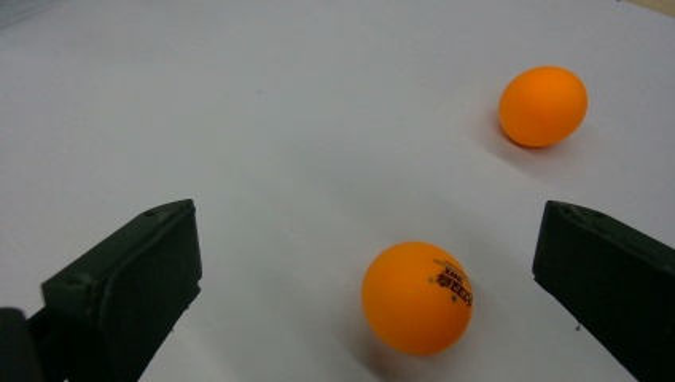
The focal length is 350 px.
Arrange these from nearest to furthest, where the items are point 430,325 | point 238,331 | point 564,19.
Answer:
point 430,325, point 238,331, point 564,19

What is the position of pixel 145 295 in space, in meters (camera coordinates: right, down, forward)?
(-0.036, 0.020, 0.064)

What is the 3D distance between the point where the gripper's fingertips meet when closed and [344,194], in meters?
0.06

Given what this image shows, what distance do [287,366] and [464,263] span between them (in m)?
0.09

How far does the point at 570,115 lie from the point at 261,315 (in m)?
0.17

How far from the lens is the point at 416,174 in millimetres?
179

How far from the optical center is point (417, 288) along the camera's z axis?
0.369 feet

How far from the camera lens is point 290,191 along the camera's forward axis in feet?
0.57

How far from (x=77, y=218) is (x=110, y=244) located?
13.1 centimetres

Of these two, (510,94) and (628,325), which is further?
(510,94)

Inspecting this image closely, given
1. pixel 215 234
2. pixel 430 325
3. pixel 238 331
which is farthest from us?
pixel 215 234

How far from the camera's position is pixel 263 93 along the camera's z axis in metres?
0.21

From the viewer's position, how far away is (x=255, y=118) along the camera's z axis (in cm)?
20.0

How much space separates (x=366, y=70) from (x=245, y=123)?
8.4cm

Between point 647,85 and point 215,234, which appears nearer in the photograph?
point 215,234

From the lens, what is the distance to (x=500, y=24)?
0.25 metres

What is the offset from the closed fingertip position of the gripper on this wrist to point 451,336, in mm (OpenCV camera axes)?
(28, 41, 0)

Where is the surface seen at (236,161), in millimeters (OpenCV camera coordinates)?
(-53, -15, 184)

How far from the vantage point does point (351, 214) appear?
16.7 cm

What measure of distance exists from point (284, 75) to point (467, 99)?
11.4 cm

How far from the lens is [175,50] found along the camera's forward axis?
0.767 feet

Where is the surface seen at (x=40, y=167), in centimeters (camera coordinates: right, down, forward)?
(-15.7, -1.2, 18.2)

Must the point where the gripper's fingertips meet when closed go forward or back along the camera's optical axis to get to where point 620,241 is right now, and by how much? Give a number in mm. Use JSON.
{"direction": "back", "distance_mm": 43}

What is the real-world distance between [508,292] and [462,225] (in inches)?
1.36

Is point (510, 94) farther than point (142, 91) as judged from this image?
No

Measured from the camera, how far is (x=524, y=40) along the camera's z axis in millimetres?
235

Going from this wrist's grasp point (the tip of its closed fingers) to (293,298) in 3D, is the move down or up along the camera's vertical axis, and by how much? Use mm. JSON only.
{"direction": "down", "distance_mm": 39}
